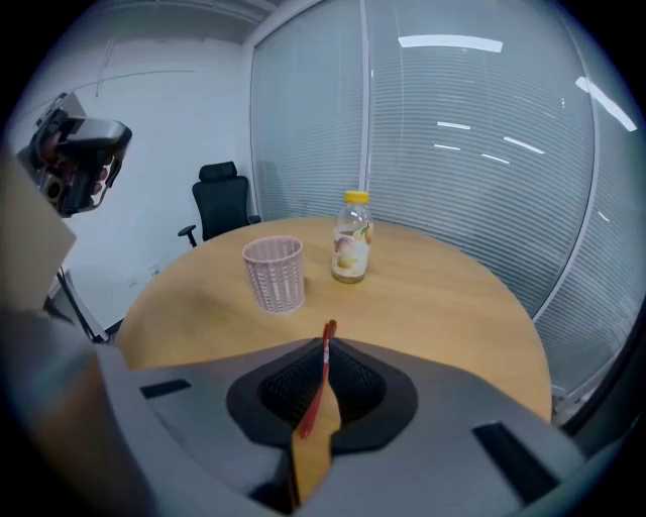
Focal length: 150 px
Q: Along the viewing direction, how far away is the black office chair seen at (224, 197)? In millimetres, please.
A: Roughly 1167 millimetres.
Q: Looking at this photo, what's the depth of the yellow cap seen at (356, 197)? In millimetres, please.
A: Roughly 232 millimetres.
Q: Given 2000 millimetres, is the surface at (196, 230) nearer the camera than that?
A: Yep.
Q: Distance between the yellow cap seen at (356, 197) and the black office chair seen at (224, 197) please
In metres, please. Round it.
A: Roughly 1.42 metres.
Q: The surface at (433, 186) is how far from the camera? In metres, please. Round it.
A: Roughly 0.53 metres.
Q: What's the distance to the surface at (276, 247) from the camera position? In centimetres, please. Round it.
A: Roughly 26 centimetres.
